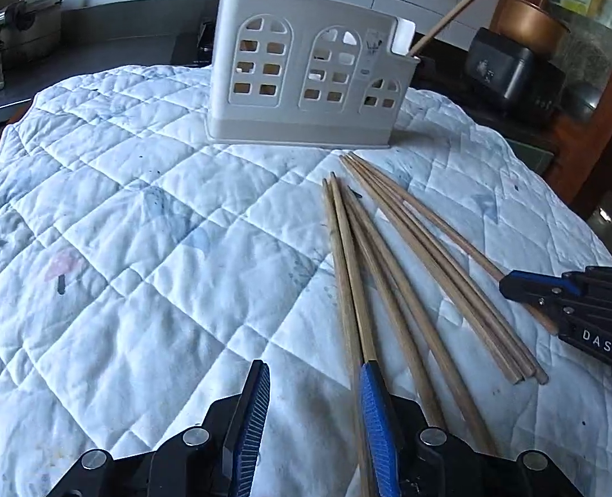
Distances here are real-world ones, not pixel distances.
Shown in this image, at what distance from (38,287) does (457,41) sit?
144.9cm

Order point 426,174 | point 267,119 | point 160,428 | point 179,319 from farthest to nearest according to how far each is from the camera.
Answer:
point 426,174
point 267,119
point 179,319
point 160,428

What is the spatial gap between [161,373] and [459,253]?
8.66 inches

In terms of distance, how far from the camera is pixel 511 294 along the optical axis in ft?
0.707

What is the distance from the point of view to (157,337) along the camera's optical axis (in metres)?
0.151

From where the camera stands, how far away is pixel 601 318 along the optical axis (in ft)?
0.453

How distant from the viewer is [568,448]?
0.444 feet

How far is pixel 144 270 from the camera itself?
18.0 cm

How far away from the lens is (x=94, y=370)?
0.131 meters

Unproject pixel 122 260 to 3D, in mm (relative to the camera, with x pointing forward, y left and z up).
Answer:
(181, 106, -5)

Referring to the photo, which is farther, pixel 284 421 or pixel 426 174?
pixel 426 174

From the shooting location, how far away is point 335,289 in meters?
0.195

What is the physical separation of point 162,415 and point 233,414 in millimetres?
62

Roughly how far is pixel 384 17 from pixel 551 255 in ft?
0.904

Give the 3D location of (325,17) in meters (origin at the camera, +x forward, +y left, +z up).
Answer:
(0.236, -0.014, 0.189)

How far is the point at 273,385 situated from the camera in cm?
14.6

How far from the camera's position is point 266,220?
9.02 inches

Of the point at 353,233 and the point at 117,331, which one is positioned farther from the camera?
the point at 353,233

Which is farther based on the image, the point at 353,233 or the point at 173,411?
the point at 353,233

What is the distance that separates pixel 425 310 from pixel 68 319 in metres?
0.200

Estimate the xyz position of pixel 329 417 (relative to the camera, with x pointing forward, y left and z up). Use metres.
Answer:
(0.138, -0.010, -0.073)

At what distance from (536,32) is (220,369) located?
113.4 cm

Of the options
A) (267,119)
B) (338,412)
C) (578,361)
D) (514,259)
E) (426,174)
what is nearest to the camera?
(338,412)
